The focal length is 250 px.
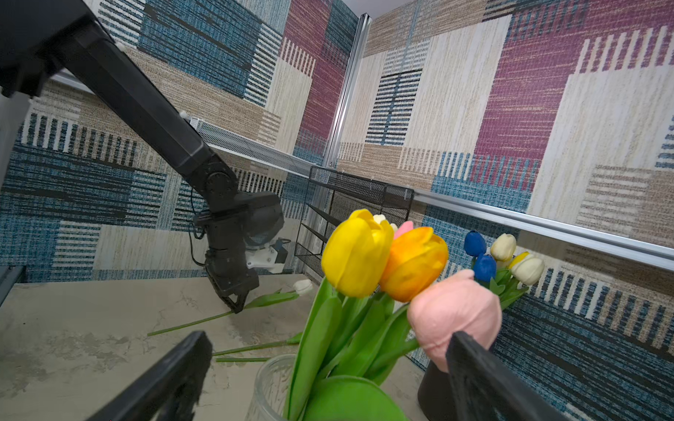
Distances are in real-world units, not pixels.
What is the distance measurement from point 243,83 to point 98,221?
504 mm

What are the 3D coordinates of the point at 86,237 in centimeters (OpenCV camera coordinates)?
(-60.1, 6.1, 57.3)

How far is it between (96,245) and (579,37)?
1.136 metres

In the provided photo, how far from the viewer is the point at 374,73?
34.19 inches

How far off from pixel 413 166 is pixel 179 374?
2.374ft

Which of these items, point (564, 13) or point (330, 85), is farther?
point (330, 85)

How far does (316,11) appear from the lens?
32.16 inches

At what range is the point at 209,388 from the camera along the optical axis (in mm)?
382

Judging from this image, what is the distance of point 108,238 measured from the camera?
1.966 feet

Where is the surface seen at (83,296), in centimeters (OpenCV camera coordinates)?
(-51.5, 16.3, 48.6)

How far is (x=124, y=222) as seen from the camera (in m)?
0.614

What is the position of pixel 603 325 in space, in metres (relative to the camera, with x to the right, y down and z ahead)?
(0.457, 0.185, 0.443)

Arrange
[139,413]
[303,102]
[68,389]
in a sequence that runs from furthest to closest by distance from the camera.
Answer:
[303,102], [68,389], [139,413]

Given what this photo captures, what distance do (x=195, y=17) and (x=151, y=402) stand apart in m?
0.806

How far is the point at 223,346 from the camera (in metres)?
0.476

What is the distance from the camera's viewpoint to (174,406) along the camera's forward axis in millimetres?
79

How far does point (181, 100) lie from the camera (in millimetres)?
631

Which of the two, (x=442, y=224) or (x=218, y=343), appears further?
(x=442, y=224)

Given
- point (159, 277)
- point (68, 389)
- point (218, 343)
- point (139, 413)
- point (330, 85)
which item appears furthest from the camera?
point (330, 85)

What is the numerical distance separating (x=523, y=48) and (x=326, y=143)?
619mm

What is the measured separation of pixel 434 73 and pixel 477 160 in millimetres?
276

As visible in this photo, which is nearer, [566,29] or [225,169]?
[225,169]

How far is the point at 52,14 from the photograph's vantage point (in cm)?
23.8
